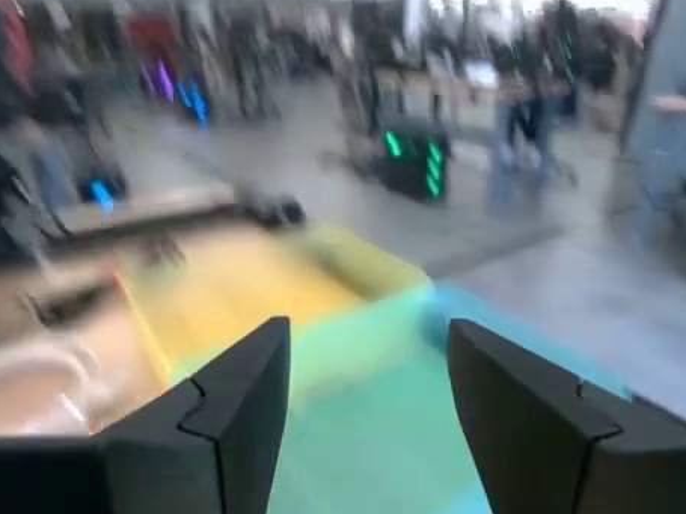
Which way, up or down in the wrist camera picture, should the jaws move so they point straight at the green bin at (376, 425)? Use a full sentence.
=> In the camera picture, the jaws need to travel toward the green bin at (376, 425) by going down.
Tell me how much farther the gripper must advance to line up with the green bin at (376, 425). Use a full sentence.
=> Depth-wise, along the approach, the green bin at (376, 425) lies in front of the fingers by 204 millimetres.
